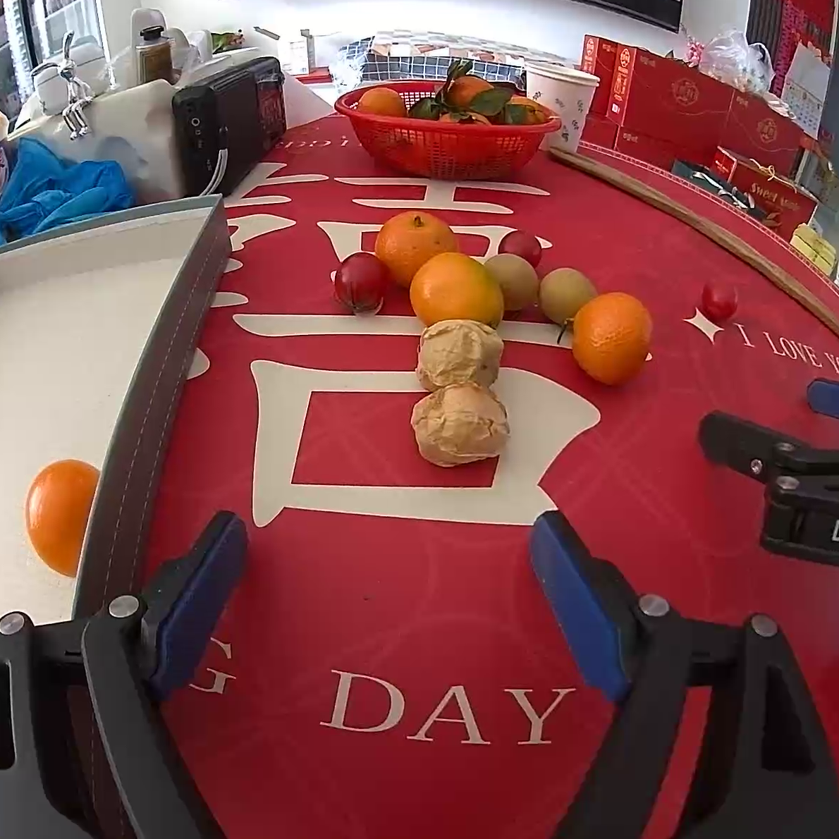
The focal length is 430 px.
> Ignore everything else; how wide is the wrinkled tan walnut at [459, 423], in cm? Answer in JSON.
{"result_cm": 2.8}
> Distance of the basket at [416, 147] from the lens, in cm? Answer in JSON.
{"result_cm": 24.5}
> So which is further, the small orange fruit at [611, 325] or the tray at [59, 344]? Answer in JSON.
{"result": "tray"}
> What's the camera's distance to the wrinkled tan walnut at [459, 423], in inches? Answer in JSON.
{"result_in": 4.8}
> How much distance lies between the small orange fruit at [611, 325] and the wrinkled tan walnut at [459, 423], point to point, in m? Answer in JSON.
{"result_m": 0.069}
